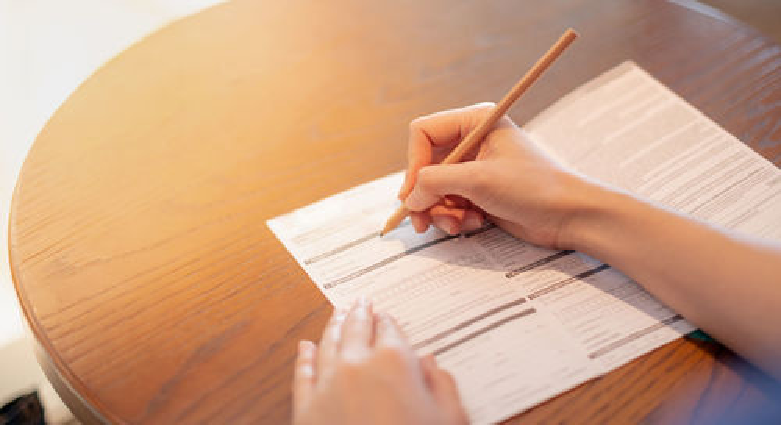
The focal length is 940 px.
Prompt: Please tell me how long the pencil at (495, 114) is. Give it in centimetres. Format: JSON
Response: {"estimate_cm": 16.5}

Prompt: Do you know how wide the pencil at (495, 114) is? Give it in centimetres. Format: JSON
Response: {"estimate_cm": 0.6}

